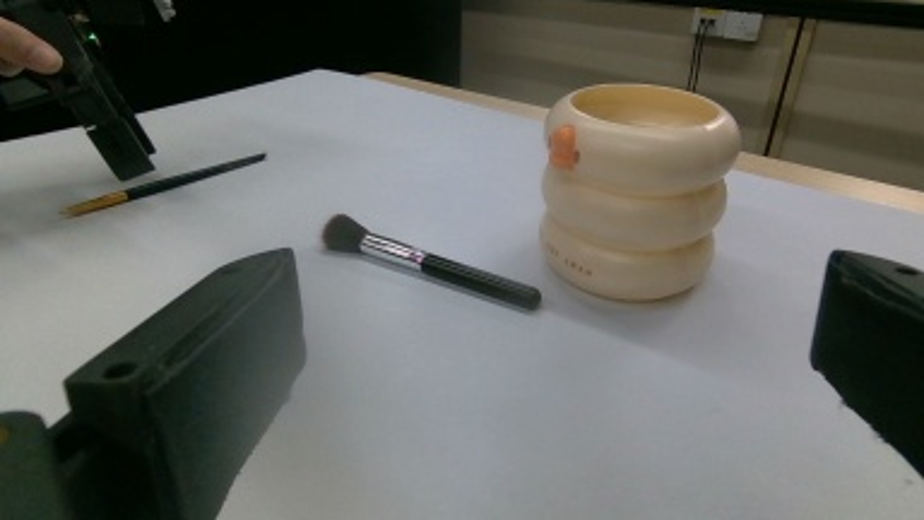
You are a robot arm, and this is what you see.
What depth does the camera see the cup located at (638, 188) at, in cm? 25 centimetres
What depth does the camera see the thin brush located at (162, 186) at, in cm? 40 centimetres
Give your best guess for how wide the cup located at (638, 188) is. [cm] 9 centimetres
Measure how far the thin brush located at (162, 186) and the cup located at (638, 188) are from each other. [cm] 36 centimetres
